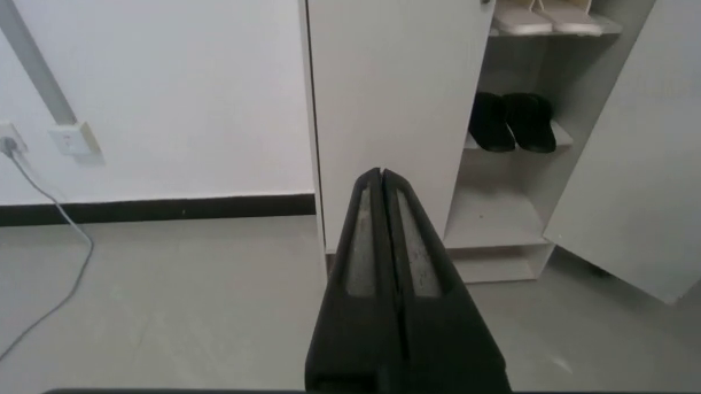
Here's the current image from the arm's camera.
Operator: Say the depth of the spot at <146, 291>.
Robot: 0.847 meters
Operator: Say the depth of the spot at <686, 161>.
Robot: 0.539 meters
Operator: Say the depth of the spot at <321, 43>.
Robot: 0.471 meters
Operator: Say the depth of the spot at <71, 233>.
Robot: 0.976 meters
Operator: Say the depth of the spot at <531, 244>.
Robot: 0.774 meters
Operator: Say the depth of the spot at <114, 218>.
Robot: 0.986 meters
